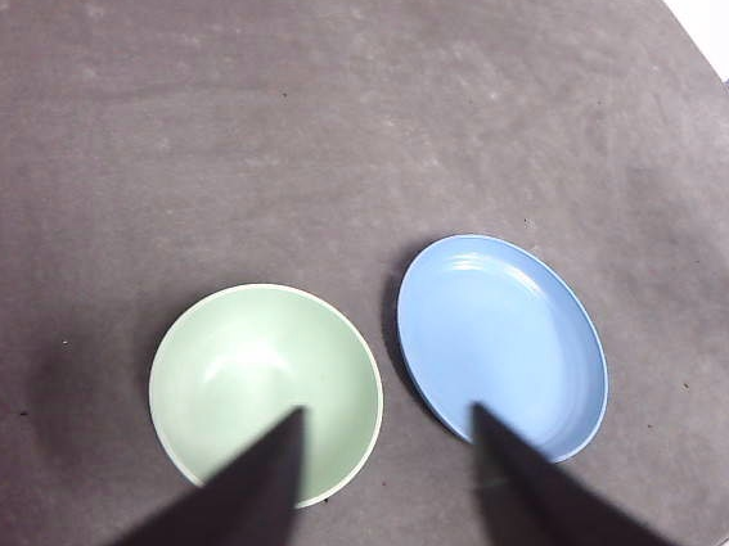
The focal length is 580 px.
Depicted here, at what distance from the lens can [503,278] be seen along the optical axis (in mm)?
525

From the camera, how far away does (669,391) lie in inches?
21.75

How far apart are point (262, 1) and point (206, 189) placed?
251 mm

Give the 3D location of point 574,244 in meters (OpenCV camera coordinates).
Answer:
(0.221, -0.030, 0.607)

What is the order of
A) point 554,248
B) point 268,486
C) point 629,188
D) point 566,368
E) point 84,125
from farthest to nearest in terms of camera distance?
point 629,188, point 554,248, point 566,368, point 84,125, point 268,486

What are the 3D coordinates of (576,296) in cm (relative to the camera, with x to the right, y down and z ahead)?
(21.0, 2.3, 56.9)

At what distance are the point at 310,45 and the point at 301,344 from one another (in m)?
0.341

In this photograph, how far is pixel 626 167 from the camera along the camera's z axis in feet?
2.371

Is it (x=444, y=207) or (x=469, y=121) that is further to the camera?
(x=469, y=121)

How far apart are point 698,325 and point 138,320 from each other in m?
0.562

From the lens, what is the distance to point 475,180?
1.951ft

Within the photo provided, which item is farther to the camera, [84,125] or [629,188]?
[629,188]

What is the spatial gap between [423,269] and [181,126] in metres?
0.227

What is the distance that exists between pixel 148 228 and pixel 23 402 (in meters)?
0.142

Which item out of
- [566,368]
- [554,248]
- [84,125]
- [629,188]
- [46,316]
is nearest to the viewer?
[46,316]

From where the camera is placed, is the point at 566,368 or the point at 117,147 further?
the point at 566,368

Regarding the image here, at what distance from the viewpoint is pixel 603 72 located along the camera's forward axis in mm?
822

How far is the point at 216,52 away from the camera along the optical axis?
539 mm

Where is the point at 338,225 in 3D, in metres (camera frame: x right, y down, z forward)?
(-0.022, -0.040, 0.494)

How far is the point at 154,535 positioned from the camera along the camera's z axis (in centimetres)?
7.7

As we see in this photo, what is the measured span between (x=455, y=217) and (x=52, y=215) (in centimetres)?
33.3

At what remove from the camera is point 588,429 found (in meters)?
0.458

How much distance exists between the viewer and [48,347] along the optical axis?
0.360m
